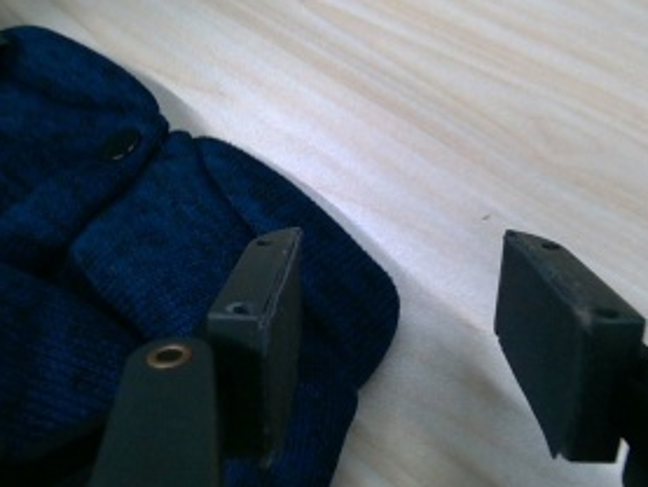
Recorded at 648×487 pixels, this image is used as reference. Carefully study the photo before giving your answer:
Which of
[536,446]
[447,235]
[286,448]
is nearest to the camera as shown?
[286,448]

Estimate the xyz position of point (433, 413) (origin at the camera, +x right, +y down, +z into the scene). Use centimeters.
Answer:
(2.7, 4.2, 12.4)

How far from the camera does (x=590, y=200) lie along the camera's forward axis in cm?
13.9

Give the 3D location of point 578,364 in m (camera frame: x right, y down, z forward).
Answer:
(0.036, 0.017, 0.069)

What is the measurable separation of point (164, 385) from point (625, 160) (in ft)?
0.458

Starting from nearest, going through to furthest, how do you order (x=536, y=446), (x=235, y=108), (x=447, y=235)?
(x=536, y=446) < (x=447, y=235) < (x=235, y=108)

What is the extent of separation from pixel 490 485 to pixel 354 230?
2.85 inches

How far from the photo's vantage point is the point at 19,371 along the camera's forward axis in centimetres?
8.8

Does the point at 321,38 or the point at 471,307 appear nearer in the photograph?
the point at 471,307

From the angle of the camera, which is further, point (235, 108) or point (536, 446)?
point (235, 108)

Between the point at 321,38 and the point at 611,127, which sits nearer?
the point at 611,127

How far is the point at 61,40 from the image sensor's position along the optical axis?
16.4 cm

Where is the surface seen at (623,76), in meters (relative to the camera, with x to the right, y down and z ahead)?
(0.094, -0.053, 0.153)

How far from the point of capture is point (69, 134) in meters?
0.144

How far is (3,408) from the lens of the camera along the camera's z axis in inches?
3.24

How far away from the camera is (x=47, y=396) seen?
0.086m

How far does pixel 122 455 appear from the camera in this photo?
5.2 cm

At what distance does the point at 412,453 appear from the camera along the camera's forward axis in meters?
0.122

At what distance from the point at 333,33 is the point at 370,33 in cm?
1.3

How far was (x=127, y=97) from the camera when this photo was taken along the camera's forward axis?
15.0 centimetres

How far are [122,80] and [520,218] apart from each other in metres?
0.123

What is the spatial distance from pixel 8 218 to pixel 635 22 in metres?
0.194

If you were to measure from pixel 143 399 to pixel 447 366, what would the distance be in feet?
0.284
